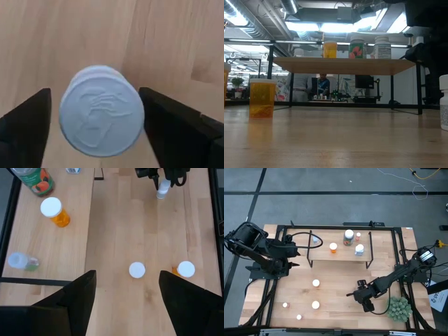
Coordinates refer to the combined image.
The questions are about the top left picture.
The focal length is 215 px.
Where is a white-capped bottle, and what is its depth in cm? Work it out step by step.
Pixel: (100, 111)
Edges: (79, 151), (123, 77)
Apparent span = sqrt((123 - 79)**2 + (151 - 77)**2) = 86 px
Real span ~ 3.4 cm
Depth = focal length * real span / apparent span = 215 * 3.4 / 86 = 8.5 cm
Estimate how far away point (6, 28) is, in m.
0.146
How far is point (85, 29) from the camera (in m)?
0.143
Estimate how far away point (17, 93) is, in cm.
14.7
